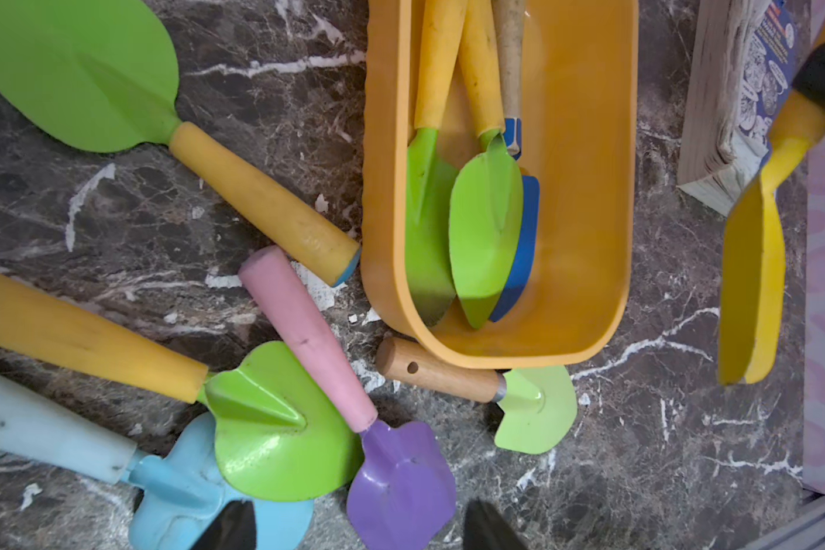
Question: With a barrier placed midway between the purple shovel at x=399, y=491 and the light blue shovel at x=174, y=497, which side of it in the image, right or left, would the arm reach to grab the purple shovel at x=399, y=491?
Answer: right

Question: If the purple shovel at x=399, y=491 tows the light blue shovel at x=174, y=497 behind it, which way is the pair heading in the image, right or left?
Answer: right

